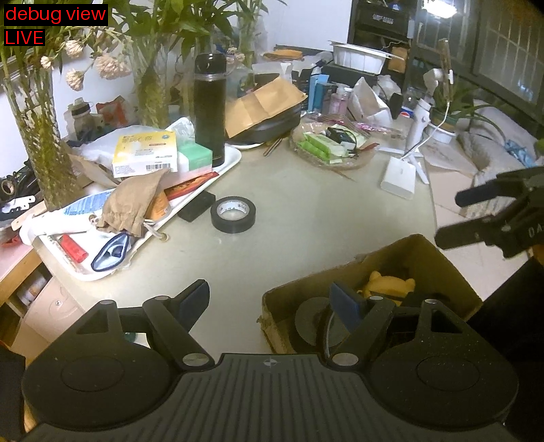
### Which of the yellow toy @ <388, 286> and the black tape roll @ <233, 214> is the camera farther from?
The black tape roll sits farther back.

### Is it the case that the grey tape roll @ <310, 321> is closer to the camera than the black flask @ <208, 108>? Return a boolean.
True

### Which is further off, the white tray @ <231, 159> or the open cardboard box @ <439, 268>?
The white tray is more distant.

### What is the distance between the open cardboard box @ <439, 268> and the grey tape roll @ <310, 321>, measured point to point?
That's roughly 189 mm.

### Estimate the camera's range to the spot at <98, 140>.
Its depth is about 407 mm.

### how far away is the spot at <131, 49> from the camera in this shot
Roughly 353 mm from the viewpoint.

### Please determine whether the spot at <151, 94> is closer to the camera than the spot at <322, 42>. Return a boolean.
True

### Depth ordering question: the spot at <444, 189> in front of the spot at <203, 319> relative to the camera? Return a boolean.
False

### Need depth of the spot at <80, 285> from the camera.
Looks like 285 mm.

